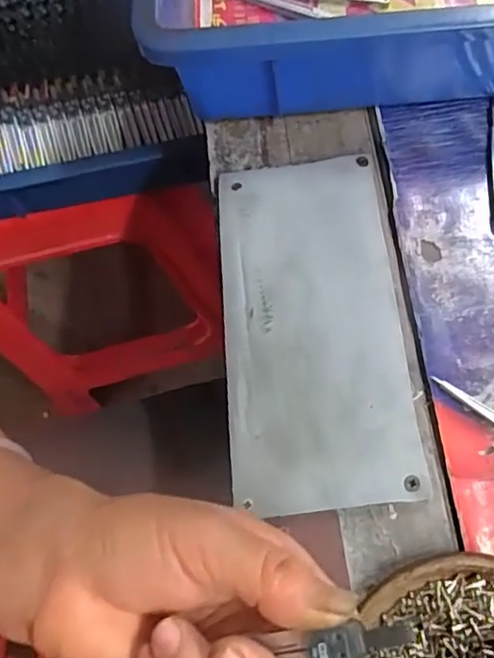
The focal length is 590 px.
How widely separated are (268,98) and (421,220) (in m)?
0.118

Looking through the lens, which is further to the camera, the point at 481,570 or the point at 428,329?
the point at 428,329

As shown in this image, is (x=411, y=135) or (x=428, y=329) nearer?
(x=428, y=329)

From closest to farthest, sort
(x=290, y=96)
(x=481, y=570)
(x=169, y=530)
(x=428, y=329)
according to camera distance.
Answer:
(x=169, y=530), (x=481, y=570), (x=428, y=329), (x=290, y=96)

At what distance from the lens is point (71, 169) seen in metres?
0.509

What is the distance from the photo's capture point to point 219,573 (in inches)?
8.28

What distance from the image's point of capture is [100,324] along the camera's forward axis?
1057mm

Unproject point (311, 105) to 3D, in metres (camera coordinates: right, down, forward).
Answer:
(0.043, -0.142, 0.364)

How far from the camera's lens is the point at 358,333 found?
12.14 inches

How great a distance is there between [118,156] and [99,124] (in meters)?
0.108

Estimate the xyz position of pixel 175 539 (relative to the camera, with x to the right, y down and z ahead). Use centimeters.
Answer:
(-2.2, 7.3, 21.8)

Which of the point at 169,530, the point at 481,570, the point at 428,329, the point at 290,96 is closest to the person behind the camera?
the point at 169,530

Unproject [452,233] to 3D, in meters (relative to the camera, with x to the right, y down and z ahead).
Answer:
(0.123, -0.057, 0.331)

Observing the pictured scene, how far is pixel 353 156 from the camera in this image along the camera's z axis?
353 millimetres

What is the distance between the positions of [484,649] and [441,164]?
264mm

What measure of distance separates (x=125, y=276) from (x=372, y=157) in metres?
0.738

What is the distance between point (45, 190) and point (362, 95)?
29.2 cm

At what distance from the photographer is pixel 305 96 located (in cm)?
35.3

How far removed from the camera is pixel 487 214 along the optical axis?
334mm

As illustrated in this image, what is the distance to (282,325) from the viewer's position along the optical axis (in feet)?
1.047

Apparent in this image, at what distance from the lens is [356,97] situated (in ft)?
1.181

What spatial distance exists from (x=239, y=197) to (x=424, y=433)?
173mm
